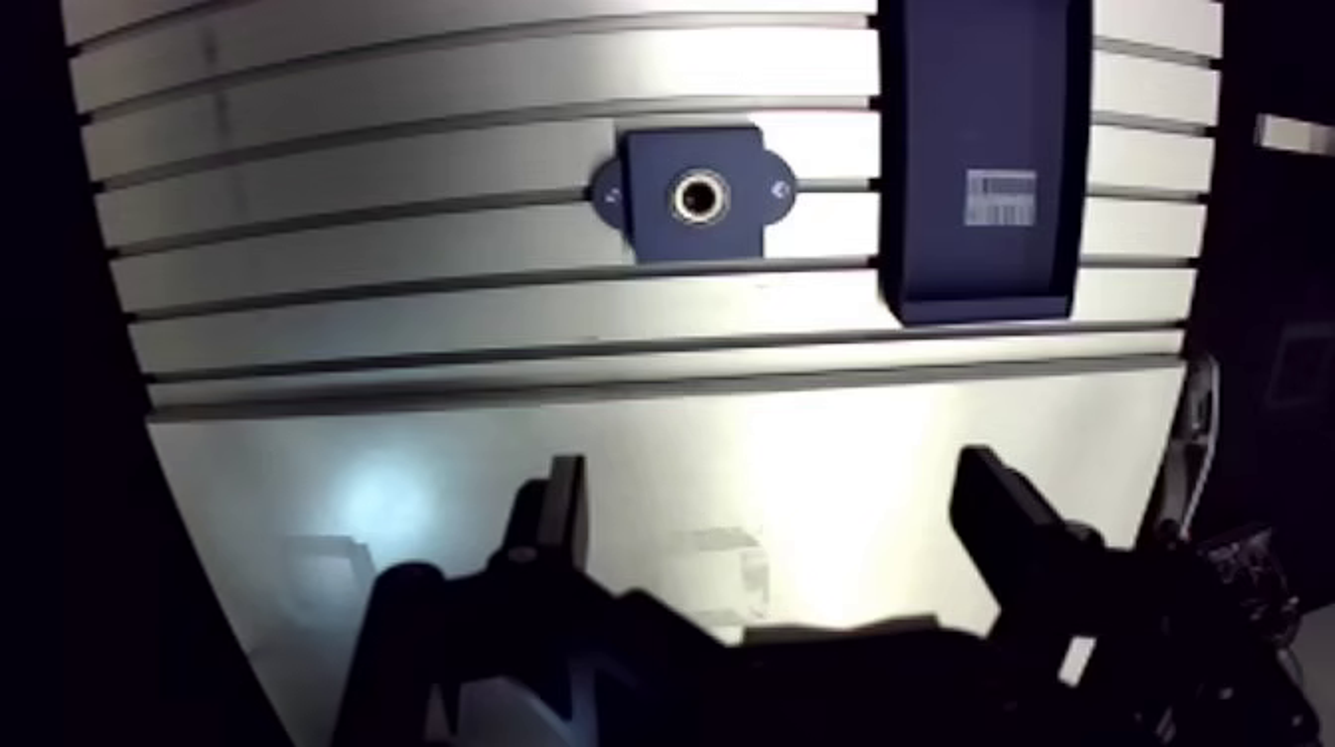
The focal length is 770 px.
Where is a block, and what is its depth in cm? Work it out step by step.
Location: (656, 227)
Opposite edges: (593, 198), (795, 191)
Apparent size = √((795 - 593)² + (198 - 191)²) = 202 px
Physical size ≈ 11.7 cm
Depth = focal length · physical size / apparent size = 770 · 11.7 / 202 = 44.6 cm
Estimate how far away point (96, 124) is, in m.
0.403
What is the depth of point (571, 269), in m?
0.465
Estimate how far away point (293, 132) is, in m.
0.415
